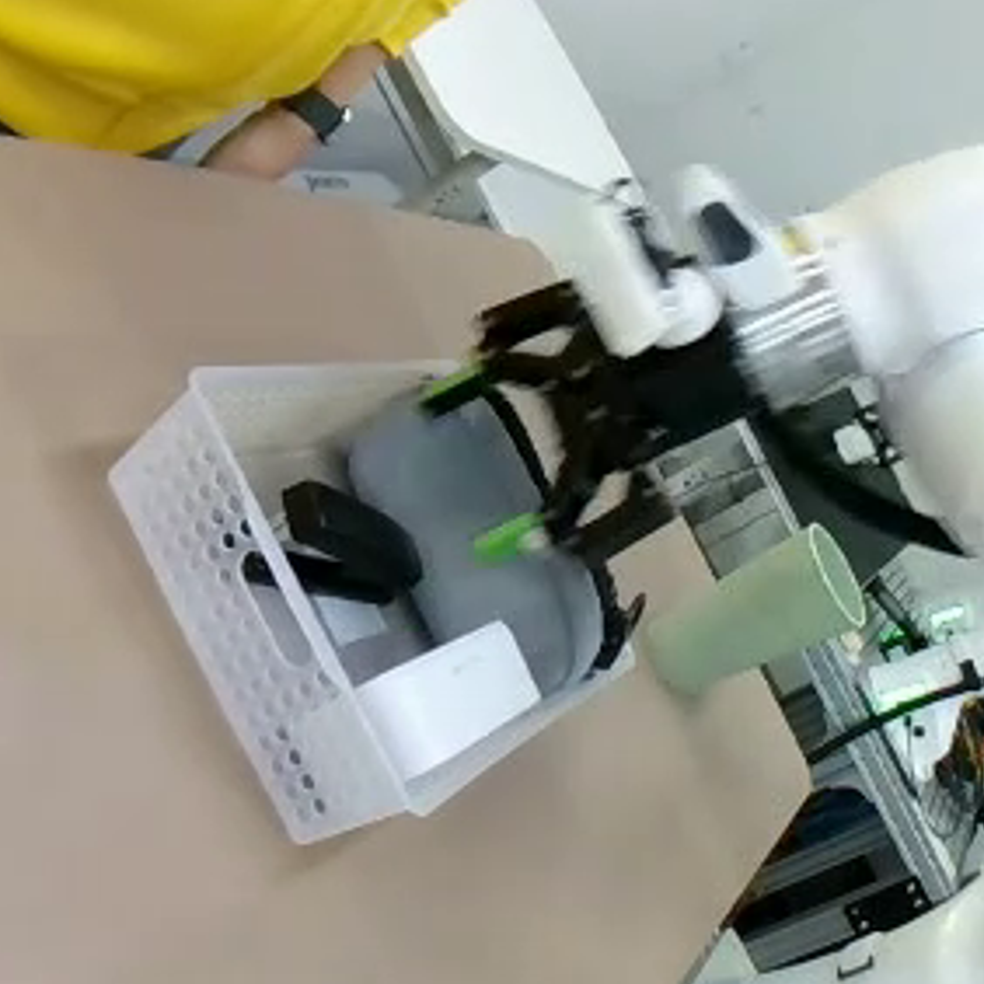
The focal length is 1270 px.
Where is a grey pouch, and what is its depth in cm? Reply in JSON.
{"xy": [448, 476], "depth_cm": 69.8}
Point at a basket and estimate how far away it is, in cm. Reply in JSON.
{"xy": [200, 483], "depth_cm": 52.0}
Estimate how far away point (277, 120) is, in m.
0.808
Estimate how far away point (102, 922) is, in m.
0.444
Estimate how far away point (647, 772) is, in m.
0.889
